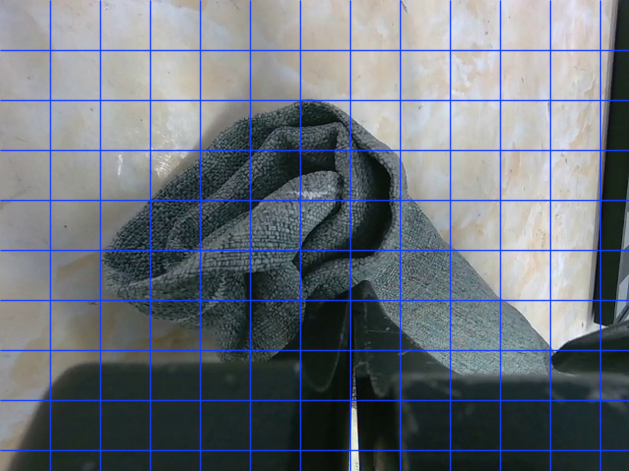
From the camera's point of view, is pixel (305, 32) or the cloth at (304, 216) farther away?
pixel (305, 32)
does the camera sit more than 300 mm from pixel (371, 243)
no
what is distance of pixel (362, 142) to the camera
106 mm
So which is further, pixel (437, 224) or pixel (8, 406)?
pixel (437, 224)
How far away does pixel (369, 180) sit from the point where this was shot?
112 mm
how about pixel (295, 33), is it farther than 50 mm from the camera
yes
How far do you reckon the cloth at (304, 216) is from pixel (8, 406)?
76 mm
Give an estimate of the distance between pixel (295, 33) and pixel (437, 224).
107 mm
